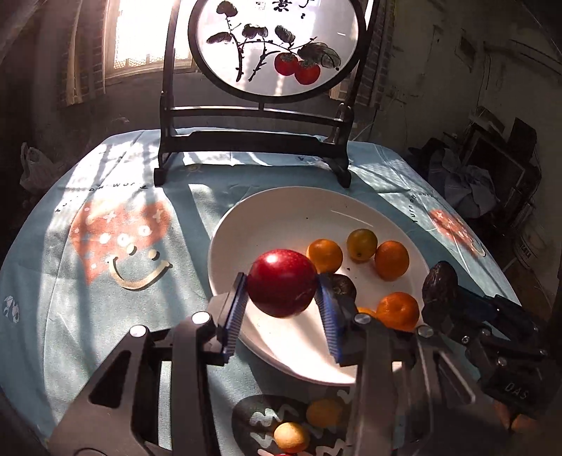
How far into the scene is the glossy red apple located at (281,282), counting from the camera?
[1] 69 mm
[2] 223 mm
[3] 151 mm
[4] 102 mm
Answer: 4
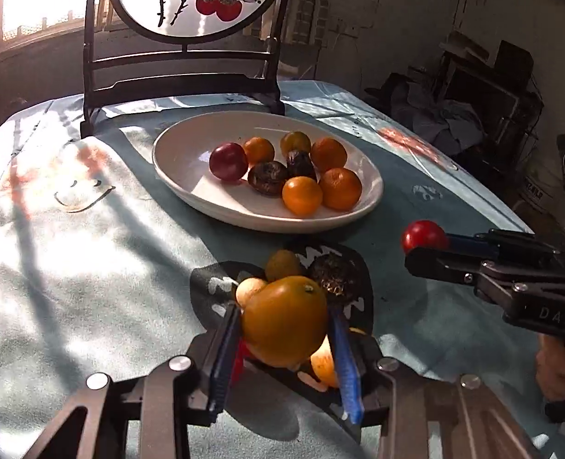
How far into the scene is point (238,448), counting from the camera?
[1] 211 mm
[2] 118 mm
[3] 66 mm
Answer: 2
